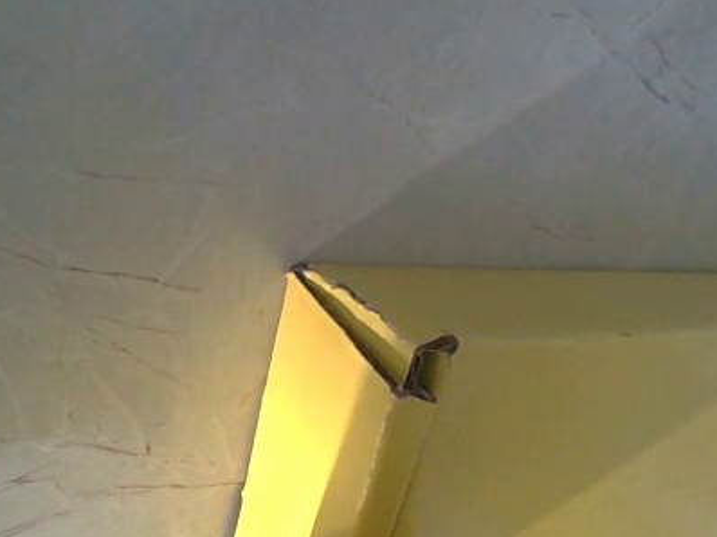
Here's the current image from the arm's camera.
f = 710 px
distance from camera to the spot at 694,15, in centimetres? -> Approximately 11.2 cm.
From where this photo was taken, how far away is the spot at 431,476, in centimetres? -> Looks like 8.3 cm.
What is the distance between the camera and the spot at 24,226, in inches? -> It's roughly 3.0 in from the lens.
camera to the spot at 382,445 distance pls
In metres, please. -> Roughly 0.077 m.
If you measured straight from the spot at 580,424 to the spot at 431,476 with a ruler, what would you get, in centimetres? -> Around 2.5 cm, point to point.
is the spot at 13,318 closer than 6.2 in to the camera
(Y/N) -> Y
